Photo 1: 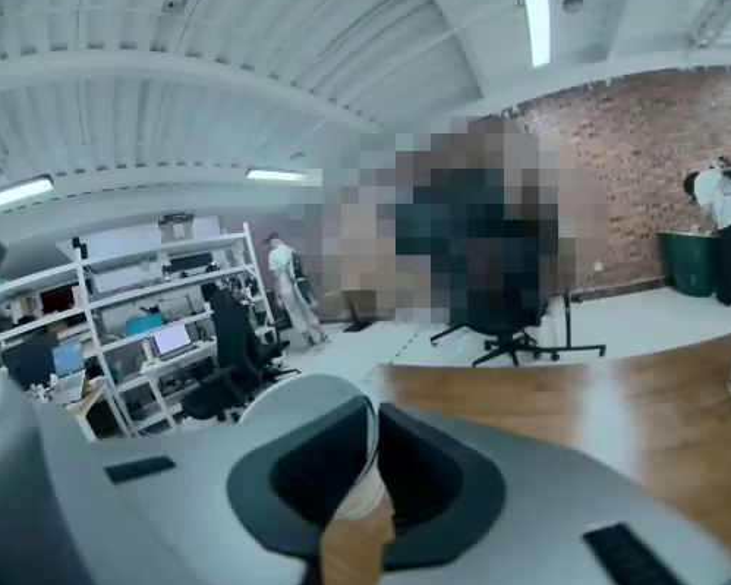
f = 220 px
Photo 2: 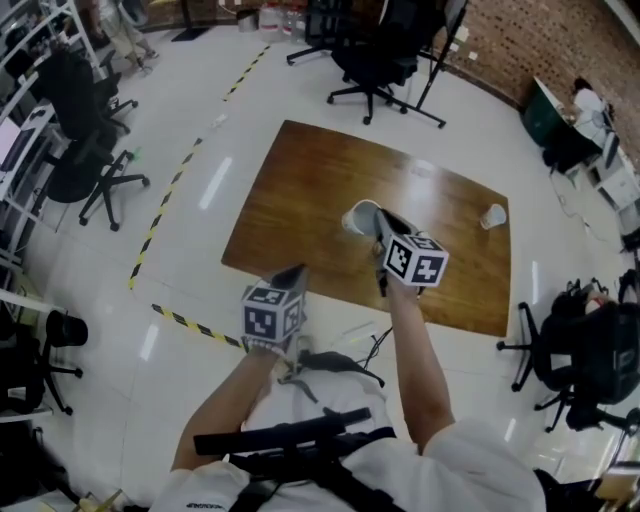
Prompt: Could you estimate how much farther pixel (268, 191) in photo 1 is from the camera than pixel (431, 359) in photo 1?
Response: ~1.36 m

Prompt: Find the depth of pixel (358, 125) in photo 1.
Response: ~2.34 m

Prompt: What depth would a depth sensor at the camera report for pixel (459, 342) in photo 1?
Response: ~2.21 m

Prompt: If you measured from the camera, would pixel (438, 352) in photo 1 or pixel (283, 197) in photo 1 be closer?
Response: pixel (438, 352) in photo 1

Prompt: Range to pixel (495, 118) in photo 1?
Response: ~1.98 m

